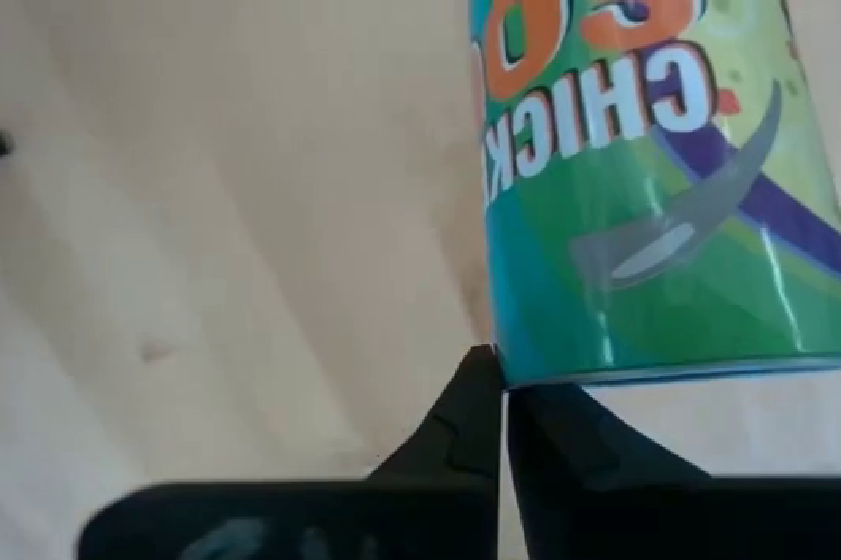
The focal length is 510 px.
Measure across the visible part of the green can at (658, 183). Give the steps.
True size: about 5.3 cm
Edge pixels: (482, 197), (828, 170)
Size in pixels = sqrt((828 - 482)^2 + (197 - 170)^2) = 347 px
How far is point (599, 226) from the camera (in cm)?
7.2
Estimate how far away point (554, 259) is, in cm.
7.6
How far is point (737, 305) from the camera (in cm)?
6.6
